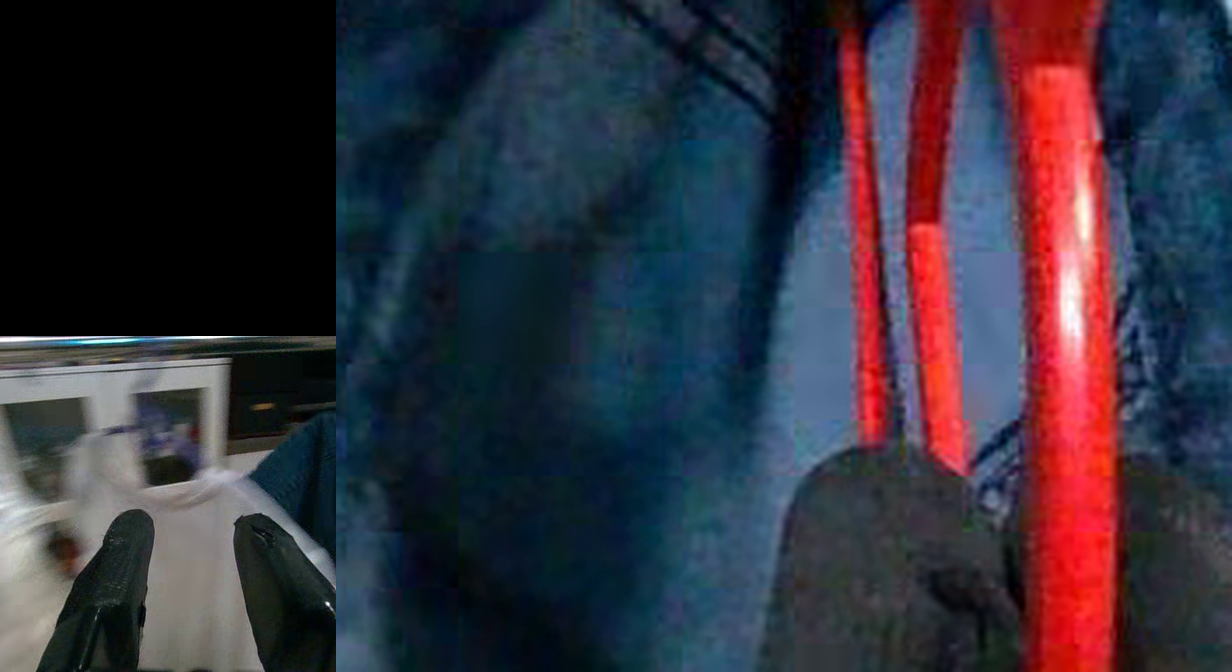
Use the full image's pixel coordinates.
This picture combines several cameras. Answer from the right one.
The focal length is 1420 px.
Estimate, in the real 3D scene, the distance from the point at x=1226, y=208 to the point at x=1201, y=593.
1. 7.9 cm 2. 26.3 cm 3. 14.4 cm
1. 7.9 cm

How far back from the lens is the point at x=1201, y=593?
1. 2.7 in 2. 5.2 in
1. 2.7 in

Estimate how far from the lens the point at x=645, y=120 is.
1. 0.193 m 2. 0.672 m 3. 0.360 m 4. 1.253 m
1. 0.193 m

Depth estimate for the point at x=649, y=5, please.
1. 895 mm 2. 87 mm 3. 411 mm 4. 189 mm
4. 189 mm

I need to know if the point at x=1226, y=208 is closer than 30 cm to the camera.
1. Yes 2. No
1. Yes

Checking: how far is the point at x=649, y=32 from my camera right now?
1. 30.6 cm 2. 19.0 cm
2. 19.0 cm

